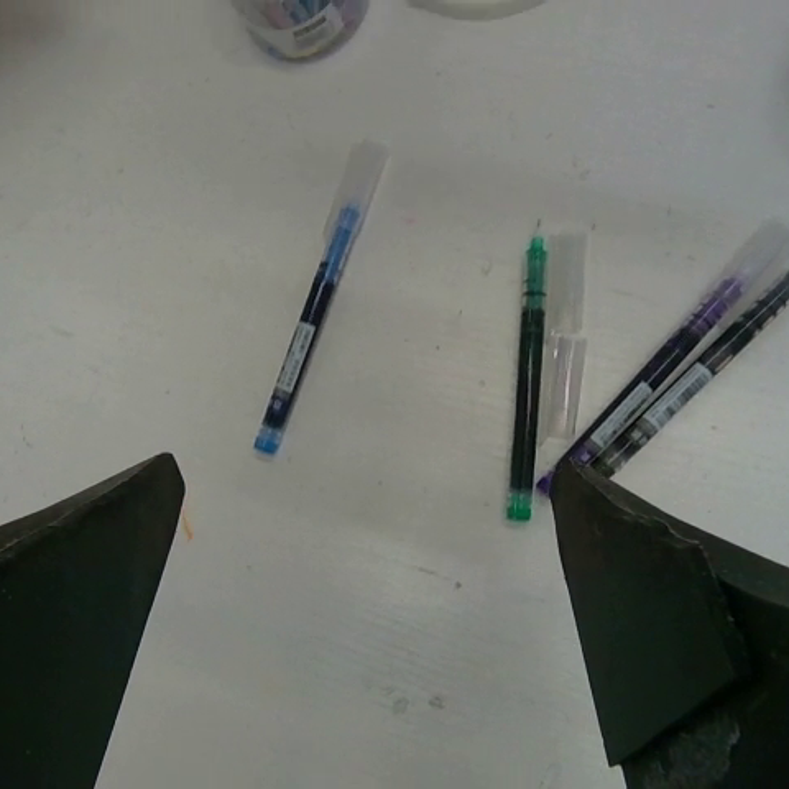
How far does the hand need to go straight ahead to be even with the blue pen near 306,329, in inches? It's 4.6 in.
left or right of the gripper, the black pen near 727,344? Going by the photo, right.
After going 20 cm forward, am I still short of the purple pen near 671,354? No.
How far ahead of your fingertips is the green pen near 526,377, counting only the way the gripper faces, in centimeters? About 9.2 cm along the axis.
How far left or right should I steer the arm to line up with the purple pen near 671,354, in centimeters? About 11.6 cm to the right.
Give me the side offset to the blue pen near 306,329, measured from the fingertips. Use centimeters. From here, 3.1 cm to the left.
